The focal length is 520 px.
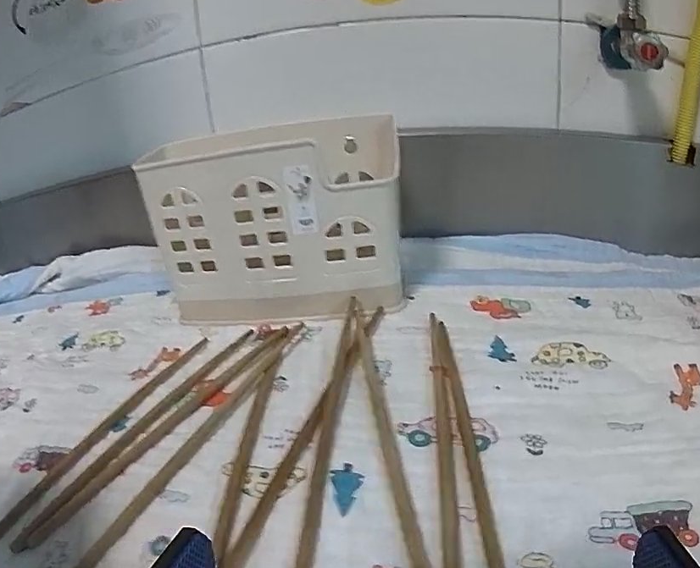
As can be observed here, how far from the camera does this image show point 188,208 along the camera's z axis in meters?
0.375

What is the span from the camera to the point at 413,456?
0.271m

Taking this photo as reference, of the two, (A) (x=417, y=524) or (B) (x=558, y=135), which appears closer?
(A) (x=417, y=524)

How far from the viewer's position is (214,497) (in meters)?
0.262

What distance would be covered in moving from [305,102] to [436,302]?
233 millimetres

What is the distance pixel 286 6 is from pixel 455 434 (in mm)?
400

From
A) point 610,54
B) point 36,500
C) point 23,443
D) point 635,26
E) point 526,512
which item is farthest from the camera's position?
point 610,54

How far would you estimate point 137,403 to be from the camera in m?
0.343

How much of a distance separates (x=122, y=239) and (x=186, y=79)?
18.6 cm

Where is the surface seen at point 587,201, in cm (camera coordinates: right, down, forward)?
(22.0, -8.5, 45.6)

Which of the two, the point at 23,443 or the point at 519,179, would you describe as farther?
the point at 519,179

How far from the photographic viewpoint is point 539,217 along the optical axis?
1.550 feet

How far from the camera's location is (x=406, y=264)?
1.522 feet

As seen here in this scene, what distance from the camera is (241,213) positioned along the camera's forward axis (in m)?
0.371

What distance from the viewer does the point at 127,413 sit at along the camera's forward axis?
0.337m

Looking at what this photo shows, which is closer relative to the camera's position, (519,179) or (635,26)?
(635,26)

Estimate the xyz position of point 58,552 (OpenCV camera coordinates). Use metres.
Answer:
(-0.174, 0.141, 0.236)

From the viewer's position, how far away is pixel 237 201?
366 mm

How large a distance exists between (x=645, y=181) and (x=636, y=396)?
24.9cm

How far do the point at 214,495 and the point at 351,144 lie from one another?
0.274 metres

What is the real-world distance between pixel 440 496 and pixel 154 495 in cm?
16.2

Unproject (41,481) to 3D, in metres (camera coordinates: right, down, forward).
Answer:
(-0.209, 0.117, 0.284)

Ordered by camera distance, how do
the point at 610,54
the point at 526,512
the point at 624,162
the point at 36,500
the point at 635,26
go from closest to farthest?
the point at 526,512 < the point at 36,500 < the point at 635,26 < the point at 610,54 < the point at 624,162
